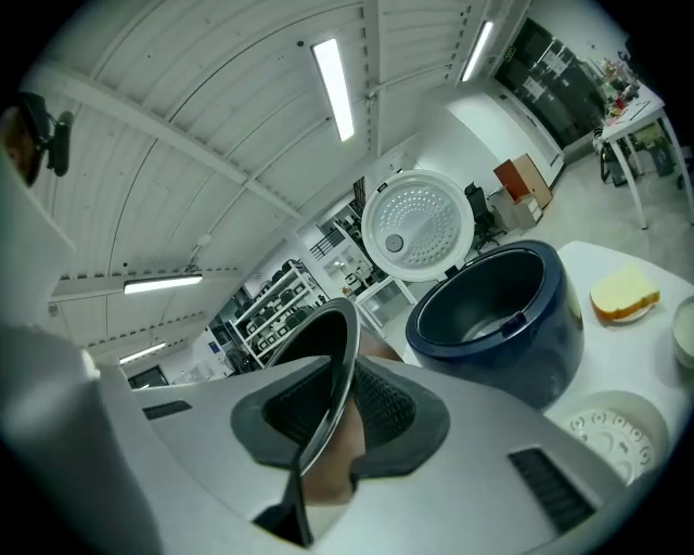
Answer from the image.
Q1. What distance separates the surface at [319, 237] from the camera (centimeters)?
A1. 537.2cm

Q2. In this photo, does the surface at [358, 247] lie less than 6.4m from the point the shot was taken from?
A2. Yes

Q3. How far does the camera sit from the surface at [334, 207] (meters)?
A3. 5.103m

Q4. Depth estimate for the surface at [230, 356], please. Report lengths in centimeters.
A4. 495.7cm

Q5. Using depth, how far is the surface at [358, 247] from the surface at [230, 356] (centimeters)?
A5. 602.7cm

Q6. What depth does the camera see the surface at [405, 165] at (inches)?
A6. 153.6in

